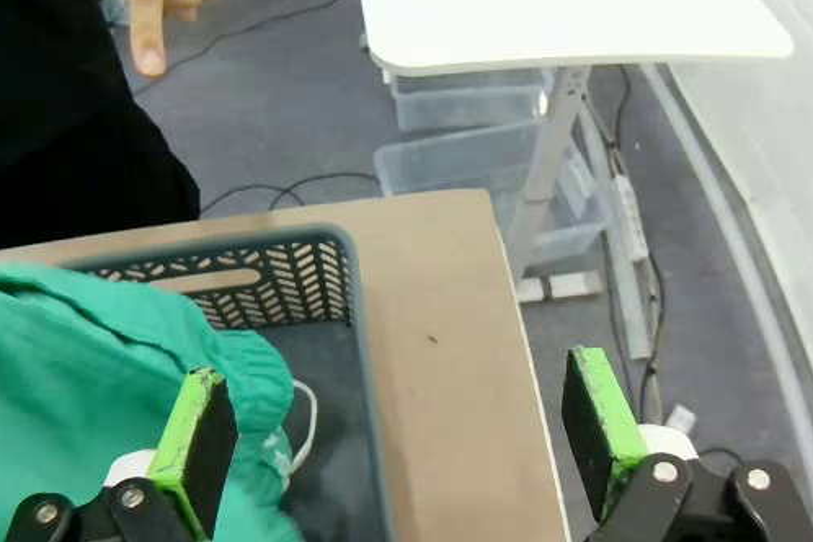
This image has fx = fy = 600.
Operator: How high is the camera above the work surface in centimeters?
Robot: The camera is at 43.7 cm.
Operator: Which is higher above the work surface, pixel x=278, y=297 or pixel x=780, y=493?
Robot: Pixel x=780, y=493 is higher.
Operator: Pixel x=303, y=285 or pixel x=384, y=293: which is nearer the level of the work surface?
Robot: It's pixel x=384, y=293.
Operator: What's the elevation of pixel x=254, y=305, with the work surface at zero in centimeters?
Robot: Its height is 4.0 cm.
